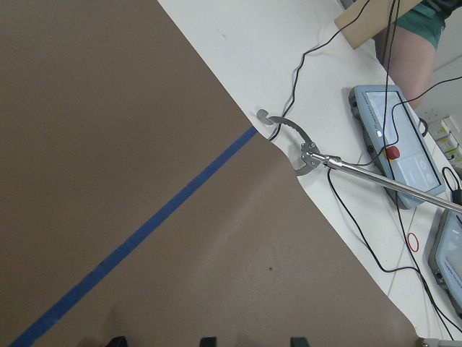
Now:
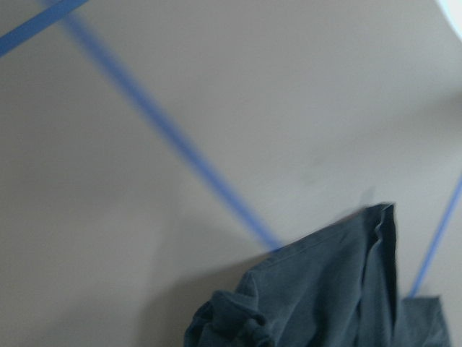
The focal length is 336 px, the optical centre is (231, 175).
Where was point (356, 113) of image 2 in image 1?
out of view
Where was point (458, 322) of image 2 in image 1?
out of view
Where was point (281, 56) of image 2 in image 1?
out of view
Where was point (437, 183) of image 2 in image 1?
out of view
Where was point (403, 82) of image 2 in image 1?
out of view
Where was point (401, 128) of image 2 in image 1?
out of view
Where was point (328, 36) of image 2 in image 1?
out of view
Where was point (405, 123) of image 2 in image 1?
out of view
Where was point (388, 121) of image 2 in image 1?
out of view
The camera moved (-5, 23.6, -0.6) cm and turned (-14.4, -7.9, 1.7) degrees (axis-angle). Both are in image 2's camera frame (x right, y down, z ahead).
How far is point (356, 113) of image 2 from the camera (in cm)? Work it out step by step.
In image 1: out of view, so can't triangulate
Depth ~ 33.2 cm
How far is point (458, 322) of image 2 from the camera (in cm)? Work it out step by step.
In image 1: out of view, so can't triangulate
Depth ~ 36.3 cm
